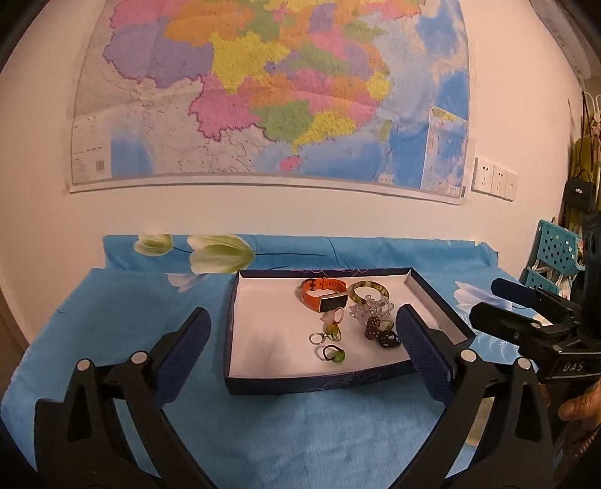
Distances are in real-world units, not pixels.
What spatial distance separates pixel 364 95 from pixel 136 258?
52.4 cm

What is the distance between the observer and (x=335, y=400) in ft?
0.598

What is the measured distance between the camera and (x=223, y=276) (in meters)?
0.349

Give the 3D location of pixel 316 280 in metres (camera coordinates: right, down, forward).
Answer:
(0.021, 0.057, 0.345)

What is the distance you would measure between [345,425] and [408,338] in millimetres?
135

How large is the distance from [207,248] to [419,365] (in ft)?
1.259

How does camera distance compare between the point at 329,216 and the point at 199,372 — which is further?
the point at 329,216

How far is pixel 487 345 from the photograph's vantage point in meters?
0.232

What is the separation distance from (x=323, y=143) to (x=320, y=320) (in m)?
0.285

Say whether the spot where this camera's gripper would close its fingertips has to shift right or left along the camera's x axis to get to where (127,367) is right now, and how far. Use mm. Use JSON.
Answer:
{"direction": "left", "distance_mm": 60}

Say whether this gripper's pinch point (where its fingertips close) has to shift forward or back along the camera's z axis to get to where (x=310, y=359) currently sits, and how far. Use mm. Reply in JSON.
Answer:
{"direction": "forward", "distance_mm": 96}

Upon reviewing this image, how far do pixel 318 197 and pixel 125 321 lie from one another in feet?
1.213

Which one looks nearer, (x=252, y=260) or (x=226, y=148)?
(x=226, y=148)

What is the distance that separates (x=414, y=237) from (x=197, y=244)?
0.452 m

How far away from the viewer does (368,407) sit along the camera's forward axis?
17.2cm

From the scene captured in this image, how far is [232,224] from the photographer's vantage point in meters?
0.404

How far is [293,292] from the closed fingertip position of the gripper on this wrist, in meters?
0.210

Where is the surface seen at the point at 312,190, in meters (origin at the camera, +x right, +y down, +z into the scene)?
(0.018, -0.092, 0.405)

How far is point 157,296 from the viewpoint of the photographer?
0.927ft

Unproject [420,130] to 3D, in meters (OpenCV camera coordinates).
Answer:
(0.238, -0.226, 0.384)

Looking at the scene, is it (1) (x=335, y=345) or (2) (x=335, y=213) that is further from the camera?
(2) (x=335, y=213)

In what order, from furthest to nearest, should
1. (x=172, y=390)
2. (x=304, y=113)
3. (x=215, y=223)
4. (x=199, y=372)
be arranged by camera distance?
(x=215, y=223)
(x=304, y=113)
(x=199, y=372)
(x=172, y=390)

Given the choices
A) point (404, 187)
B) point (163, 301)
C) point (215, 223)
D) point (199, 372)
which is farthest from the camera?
point (404, 187)

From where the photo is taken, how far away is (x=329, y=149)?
0.379 m

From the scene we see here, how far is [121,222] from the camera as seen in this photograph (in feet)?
1.181

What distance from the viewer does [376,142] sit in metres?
0.384

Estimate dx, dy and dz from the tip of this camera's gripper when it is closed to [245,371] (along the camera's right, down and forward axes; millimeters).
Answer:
(-57, 94, 71)
